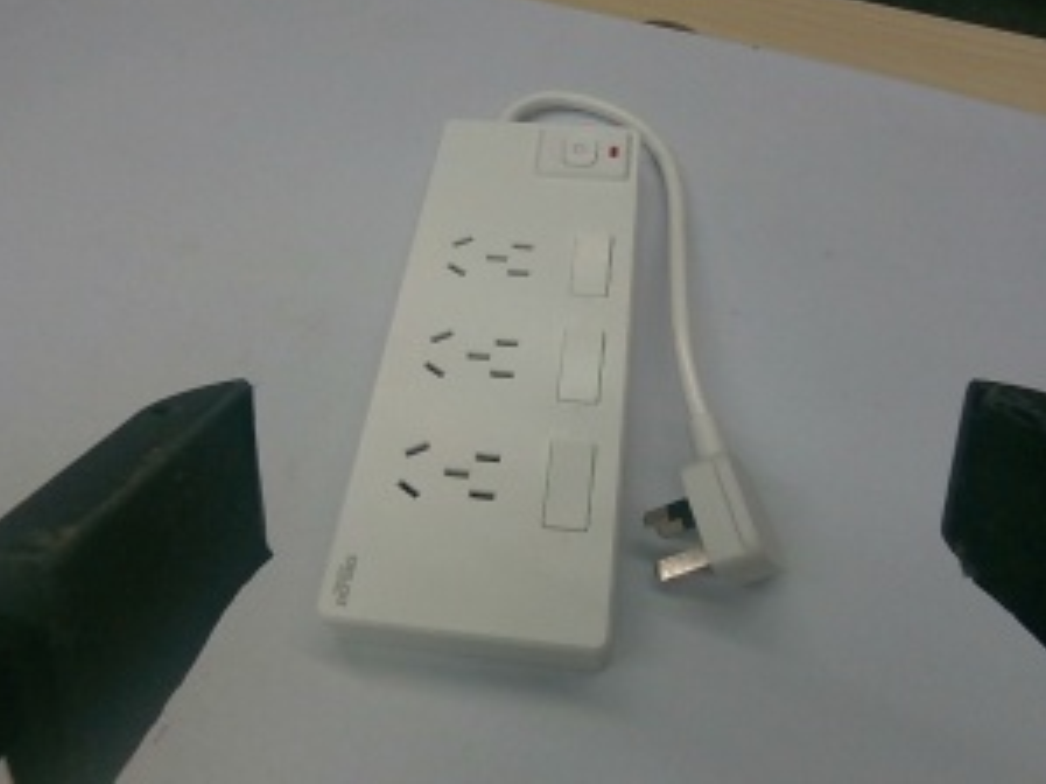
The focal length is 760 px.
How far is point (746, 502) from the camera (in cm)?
22.5
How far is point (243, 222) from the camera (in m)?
0.336
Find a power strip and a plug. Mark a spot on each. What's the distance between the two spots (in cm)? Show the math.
Power strip: pixel (474, 554), depth: about 22.7 cm
Plug: pixel (736, 551), depth: about 21.6 cm
Offset across the image: about 7.6 cm
Depth offset = 22.7 - 21.6 = 1.1 cm
Distance = sqrt(offset across the image^2 + depth offset^2) = sqrt(7.6^2 + 1.1^2) = 7.7 cm
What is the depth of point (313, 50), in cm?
40.1
